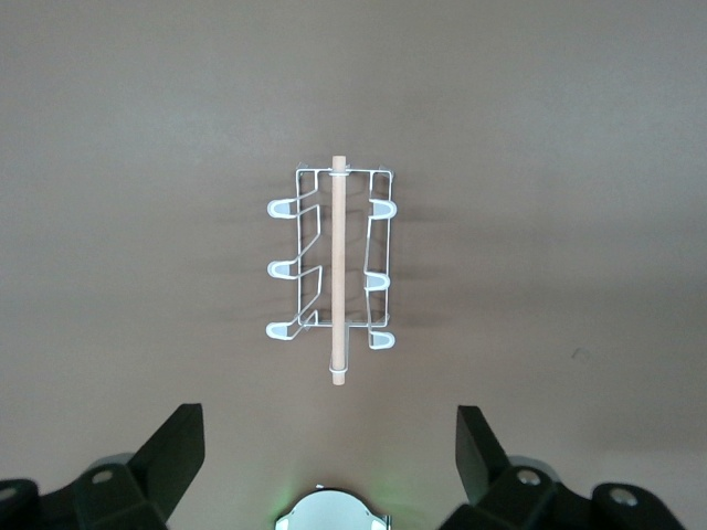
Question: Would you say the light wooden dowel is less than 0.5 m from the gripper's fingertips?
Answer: Yes.

